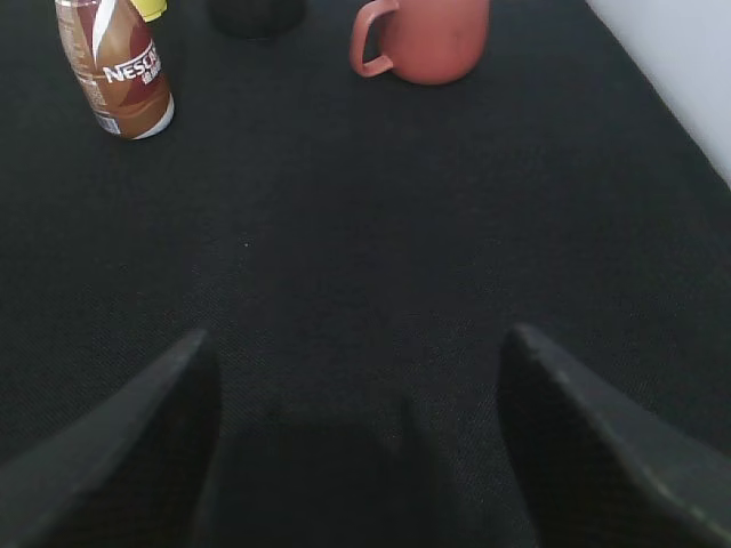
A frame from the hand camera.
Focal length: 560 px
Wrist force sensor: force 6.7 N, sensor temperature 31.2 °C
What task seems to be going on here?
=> The gripper seems to be above the surface without holding anything, perhaps about to reach for one of the objects, but the exact task isn't clear.
Find the distance between the point at <428, 38> and the spot at <153, 279>. Give it in cm.
=> Roughly 23.1 cm.
Report the depth value at the spot at <159, 293>. Give it in cm.
=> Roughly 29.1 cm.
How far into the scene is the spot at <95, 24>, counting from the camera, in cm?
=> Roughly 30.1 cm.
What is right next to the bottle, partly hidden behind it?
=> A small yellow object is next to the bottle, partly behind it.
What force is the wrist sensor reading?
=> The wrist sensor is reading a force of 6.7 N.
Looking at this photo, what's the depth of the point at <428, 38>, in cm?
=> Roughly 37.1 cm.
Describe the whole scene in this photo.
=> A mostly empty black surface fills the view, with dark, blurry gripper fingers at the bottom. Along the top edge are a brown Nescafé bottle, a yellow object, a dark rounded object and a red mug, all partly cut off. A pale area shows beyond the surface at the upper right.
